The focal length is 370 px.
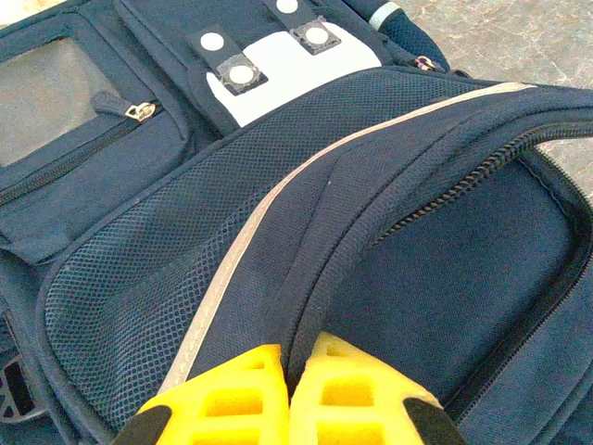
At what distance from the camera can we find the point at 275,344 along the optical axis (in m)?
0.086

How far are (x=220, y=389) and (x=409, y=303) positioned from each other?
119 millimetres

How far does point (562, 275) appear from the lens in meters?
0.166

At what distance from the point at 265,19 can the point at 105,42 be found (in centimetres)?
10.7

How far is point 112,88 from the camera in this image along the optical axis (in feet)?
0.728

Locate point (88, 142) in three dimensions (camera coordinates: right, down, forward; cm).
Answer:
(-11.3, -4.5, 20.2)

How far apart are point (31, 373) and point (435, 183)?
0.595 ft

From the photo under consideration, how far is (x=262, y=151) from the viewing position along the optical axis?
7.17 inches

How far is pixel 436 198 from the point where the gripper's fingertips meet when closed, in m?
0.057

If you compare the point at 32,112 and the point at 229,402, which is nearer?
the point at 229,402

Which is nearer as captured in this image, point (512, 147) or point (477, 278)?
point (512, 147)

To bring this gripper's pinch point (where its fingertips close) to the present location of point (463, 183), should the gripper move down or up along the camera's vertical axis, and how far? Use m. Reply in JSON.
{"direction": "up", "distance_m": 0.046}

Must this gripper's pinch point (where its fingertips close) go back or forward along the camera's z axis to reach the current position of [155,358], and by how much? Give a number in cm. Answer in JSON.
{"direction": "forward", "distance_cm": 4.4}

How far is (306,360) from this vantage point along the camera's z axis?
0.254ft

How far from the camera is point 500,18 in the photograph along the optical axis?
37.2 cm

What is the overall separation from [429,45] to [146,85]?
212 millimetres

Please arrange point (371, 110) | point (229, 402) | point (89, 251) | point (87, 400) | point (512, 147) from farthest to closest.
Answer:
point (371, 110) > point (89, 251) > point (87, 400) > point (512, 147) > point (229, 402)

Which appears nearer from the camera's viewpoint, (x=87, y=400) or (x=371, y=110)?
(x=87, y=400)

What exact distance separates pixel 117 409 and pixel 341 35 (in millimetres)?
238

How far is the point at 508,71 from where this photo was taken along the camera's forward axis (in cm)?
34.2

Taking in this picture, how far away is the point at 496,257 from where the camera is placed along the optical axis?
6.76 inches

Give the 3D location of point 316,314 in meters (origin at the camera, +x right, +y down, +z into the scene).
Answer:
(0.005, 0.020, 0.081)

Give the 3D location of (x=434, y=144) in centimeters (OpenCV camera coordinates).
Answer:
(3.7, -2.0, 9.4)

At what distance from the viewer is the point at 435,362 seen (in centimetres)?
15.9

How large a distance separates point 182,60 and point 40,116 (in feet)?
0.300

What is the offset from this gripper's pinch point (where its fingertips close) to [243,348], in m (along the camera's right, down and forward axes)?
(-0.017, 0.005, 0.021)

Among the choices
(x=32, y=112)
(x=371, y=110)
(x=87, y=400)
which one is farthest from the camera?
(x=32, y=112)
